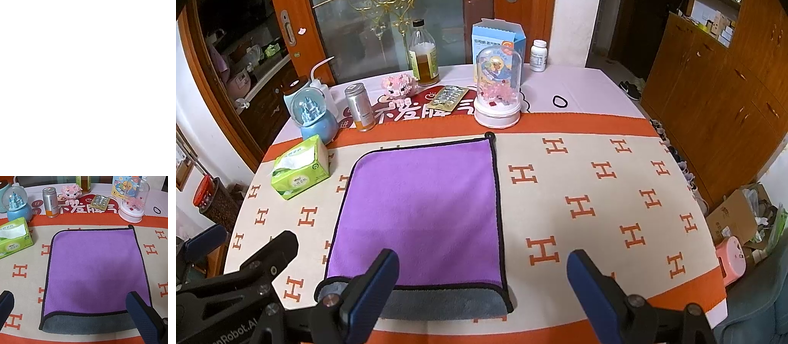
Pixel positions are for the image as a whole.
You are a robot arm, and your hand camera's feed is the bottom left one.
What's the grasp width for the metal can near (50, 202), in millimetres? Roughly is fine. Say it as you would aloud.
Answer: Fifty-one millimetres
Say the depth of the metal can near (50, 202). (in millimetres) Roughly is fine. Say it as you would aloud.
Answer: Four hundred fifty-six millimetres
Estimate the distance between the camera and the domed ornament near (134, 201). (in millimetres) Roughly is fine. Say it as you would aloud.
Answer: Four hundred eighteen millimetres
